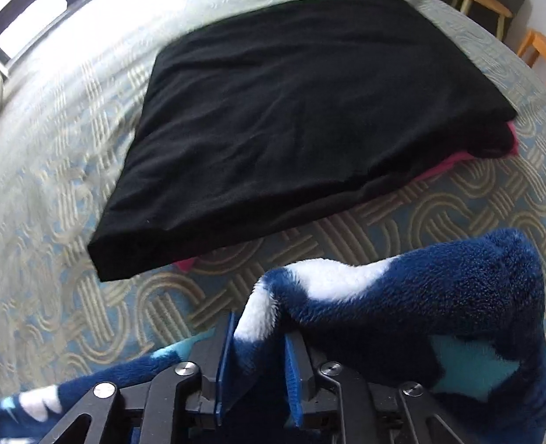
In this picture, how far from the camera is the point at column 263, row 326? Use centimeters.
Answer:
9.4cm
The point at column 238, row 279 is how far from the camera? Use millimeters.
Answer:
164mm
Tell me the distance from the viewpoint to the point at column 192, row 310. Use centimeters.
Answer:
16.1cm
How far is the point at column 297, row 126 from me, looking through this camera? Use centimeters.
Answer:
15.3cm
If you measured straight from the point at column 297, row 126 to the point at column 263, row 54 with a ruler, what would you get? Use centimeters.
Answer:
8.4cm
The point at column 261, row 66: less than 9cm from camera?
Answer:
No
